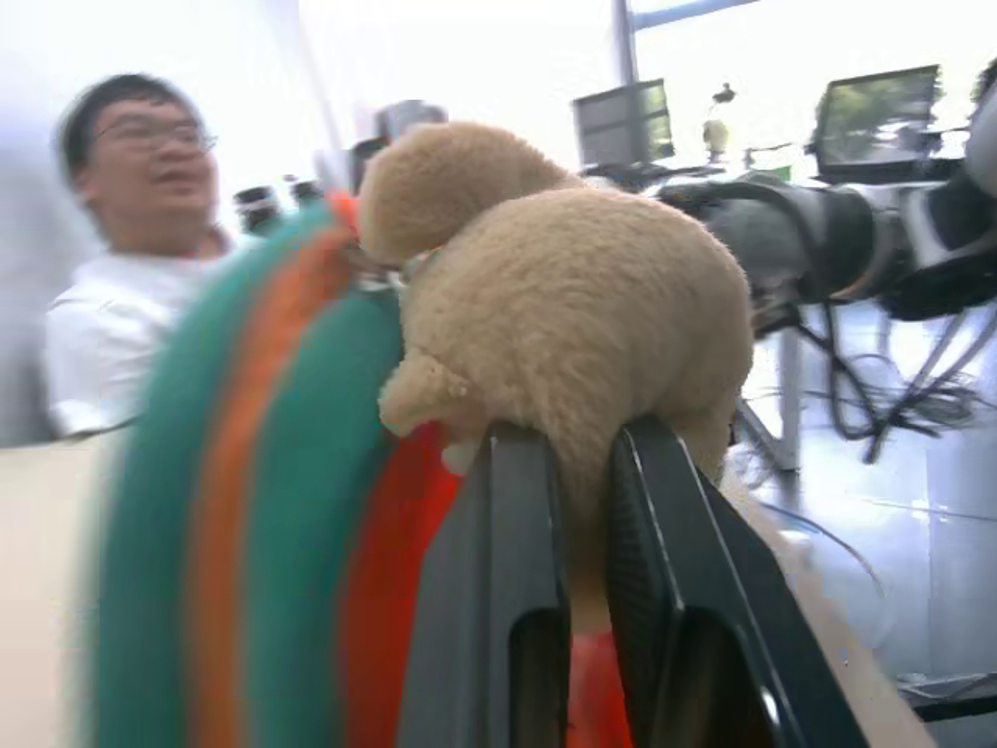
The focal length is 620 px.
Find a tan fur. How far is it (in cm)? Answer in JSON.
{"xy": [592, 295], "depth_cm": 8.5}
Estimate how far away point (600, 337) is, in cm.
8.3
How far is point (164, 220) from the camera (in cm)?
87.1
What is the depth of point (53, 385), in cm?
80.7
